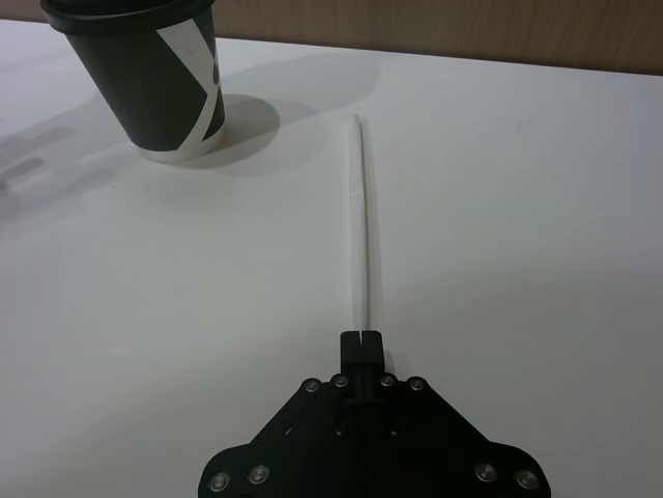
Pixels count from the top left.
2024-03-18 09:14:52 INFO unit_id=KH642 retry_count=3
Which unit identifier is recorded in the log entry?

The recorded unit identifier is KH642.

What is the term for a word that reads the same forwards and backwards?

Such a word is called a palindrome.

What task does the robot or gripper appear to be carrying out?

The gripper appears to be picking up or handling a thin white stick-like object beside a cup.

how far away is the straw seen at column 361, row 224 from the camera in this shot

23.2 cm

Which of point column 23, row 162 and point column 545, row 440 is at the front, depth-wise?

point column 545, row 440

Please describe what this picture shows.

The picture shows a black gripper with its jaws at the end of a slender white object on a white surface, with a dark lidded cup standing at the upper left.

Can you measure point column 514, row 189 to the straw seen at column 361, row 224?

9.9 cm

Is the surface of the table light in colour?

Yes, it is light.

